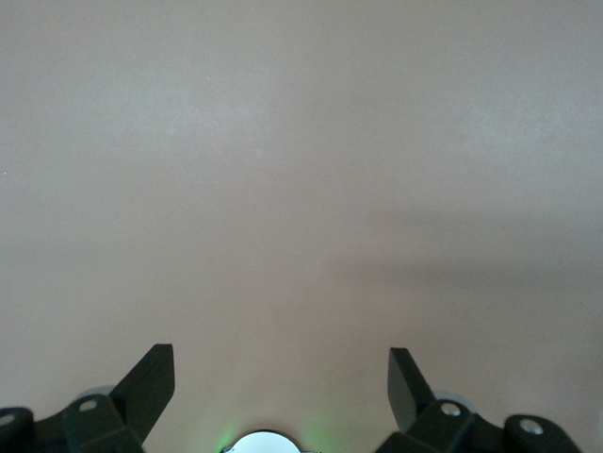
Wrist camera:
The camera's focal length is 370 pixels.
Prompt: Depth to the spot at pixel (220, 149), please.
Response: Roughly 59.6 cm

Prompt: Could you check if the spot at pixel (519, 316) is closer to the camera than 30 cm? (yes/no)
Response: No

Prompt: Tell me the distance between the spot at pixel (519, 316) and the spot at pixel (539, 314).
Response: Roughly 3.4 cm

